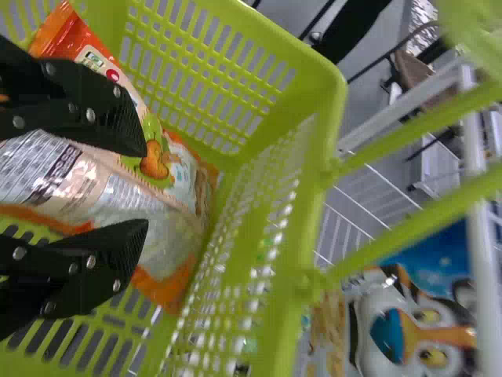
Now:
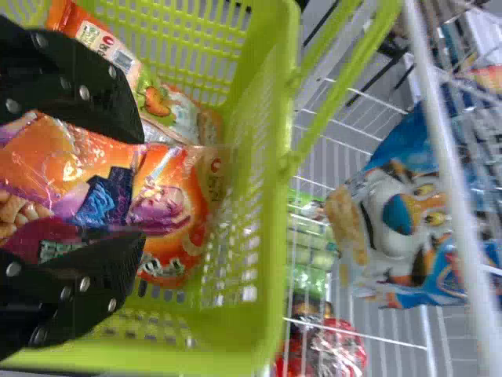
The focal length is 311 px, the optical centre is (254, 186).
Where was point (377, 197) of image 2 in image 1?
[371, 303]
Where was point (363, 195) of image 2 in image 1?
[356, 294]
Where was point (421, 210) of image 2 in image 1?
[419, 339]
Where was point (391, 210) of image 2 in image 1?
[384, 326]
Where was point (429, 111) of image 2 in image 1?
[478, 268]
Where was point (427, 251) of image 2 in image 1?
out of view
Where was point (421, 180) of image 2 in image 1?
[426, 302]
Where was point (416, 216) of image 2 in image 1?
[411, 344]
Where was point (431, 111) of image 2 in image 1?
[481, 270]
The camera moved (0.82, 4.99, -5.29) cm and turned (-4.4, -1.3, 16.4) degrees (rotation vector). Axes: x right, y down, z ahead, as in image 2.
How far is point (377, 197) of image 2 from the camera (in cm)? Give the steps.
In image 1: (371, 303)
Lens distortion: small
Corrected for the turn = (371, 303) rotated by (4.4, 1.3, -16.4) degrees = (401, 240)
Disparity in y = 240 - 197 = 43 px
Pixels from centre = 240 - 186 = 54 px
Depth = (focal length * move down - pixels from centre * move ahead) / disparity = (311 * 4.99 - 54 * (-5.29)) / 43 = (1551.89 - (-285.66)) / 43 = 1837.55 / 43 = 42.7 cm
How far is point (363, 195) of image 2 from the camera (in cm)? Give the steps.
In image 1: (356, 294)
Lens distortion: small
Corrected for the turn = (356, 294) rotated by (4.4, 1.3, -16.4) degrees = (384, 236)
Disparity in y = 236 - 195 = 41 px
Pixels from centre = 236 - 186 = 50 px
Depth = (focal length * move down - pixels from centre * move ahead) / disparity = (311 * 4.99 - 50 * (-5.29)) / 41 = (1551.89 - (-264.5)) / 41 = 1816.39 / 41 = 44.3 cm
